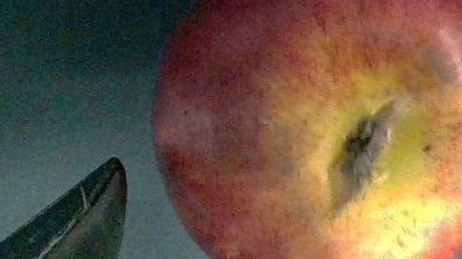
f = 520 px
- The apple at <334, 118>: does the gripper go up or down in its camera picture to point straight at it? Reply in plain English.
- Go up.
